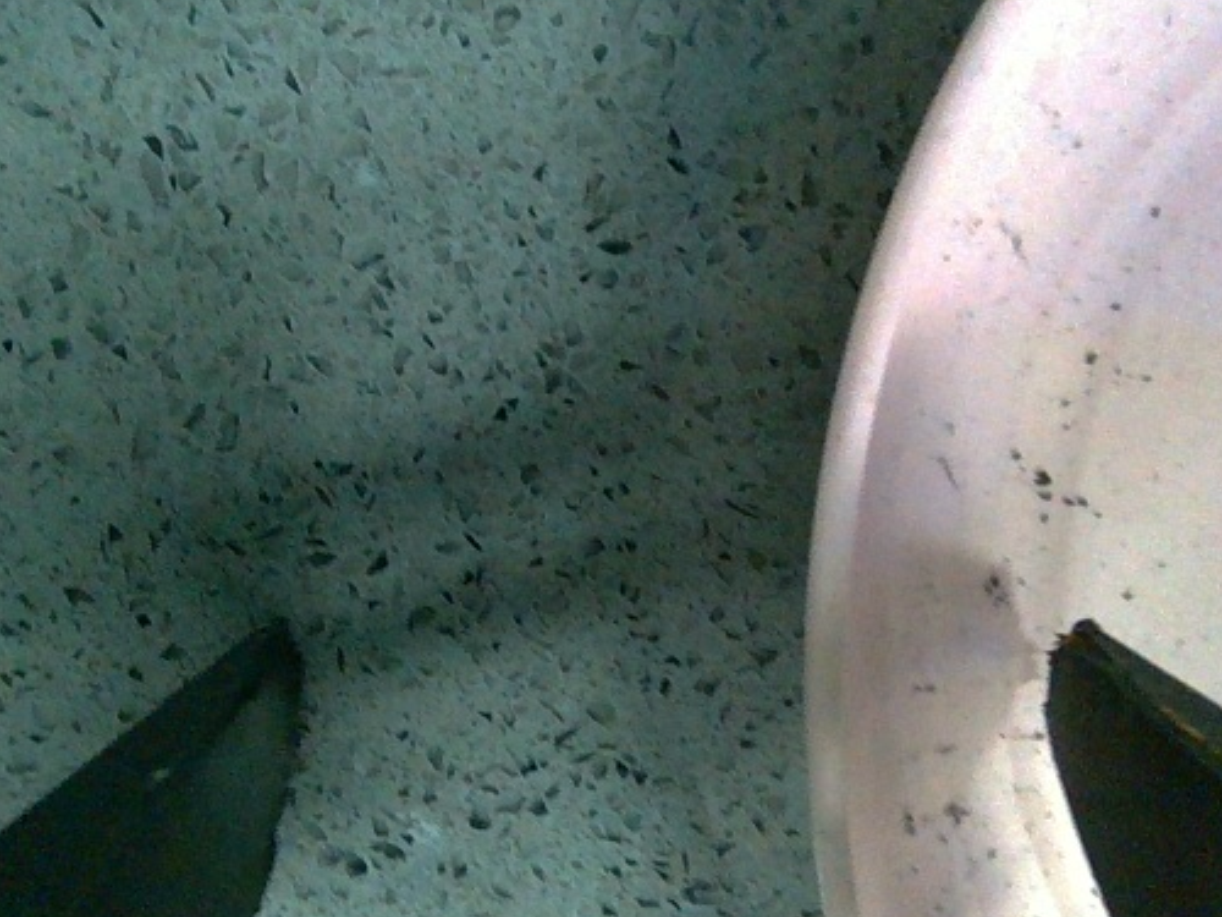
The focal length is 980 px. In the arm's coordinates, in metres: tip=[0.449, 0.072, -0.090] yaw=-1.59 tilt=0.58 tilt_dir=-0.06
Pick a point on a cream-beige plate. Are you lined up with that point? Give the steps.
Cream-beige plate: at (1101, 414)
Where the gripper would land: (660, 650)
Error right in the picture ≈ 0.048 m
Error up in the picture ≈ 0.027 m
Picture right, in the arm's axes = (cos(yaw), sin(yaw)) = (cos(-1.59), sin(-1.59)) = (-0.019, -1.000)
Picture up, in the arm's axes = (-sin(yaw), cos(yaw)) = (1.000, -0.019)
Move = error right * picture right + error up * picture up = 0.048 * (-0.019, -1.000) + 0.027 * (1.000, -0.019) = (0.026, -0.049) m
Target = tip + move = (0.449, 0.072) + (0.026, -0.049) = (0.475, 0.023) m
Length of the move = sqrt(0.026^2 + (-0.049)^2) = 0.055 m
Lined up (within 0.02 m)? 0.055 >= 0.02, so no
